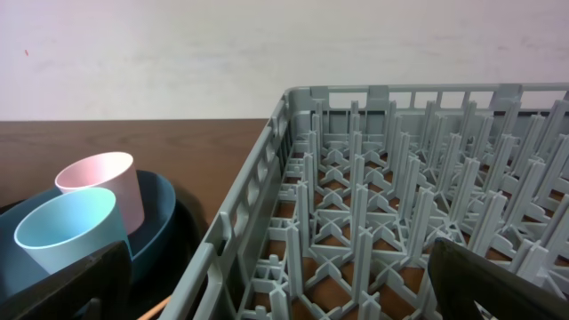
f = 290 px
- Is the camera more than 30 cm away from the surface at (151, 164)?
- Yes.
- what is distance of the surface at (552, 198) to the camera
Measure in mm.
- 344 mm.
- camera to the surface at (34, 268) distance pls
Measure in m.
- 0.305 m.
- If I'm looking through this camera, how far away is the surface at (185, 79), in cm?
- 60.7 cm.
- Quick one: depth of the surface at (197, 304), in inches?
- 7.6 in.
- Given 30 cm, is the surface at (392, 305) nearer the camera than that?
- Yes.
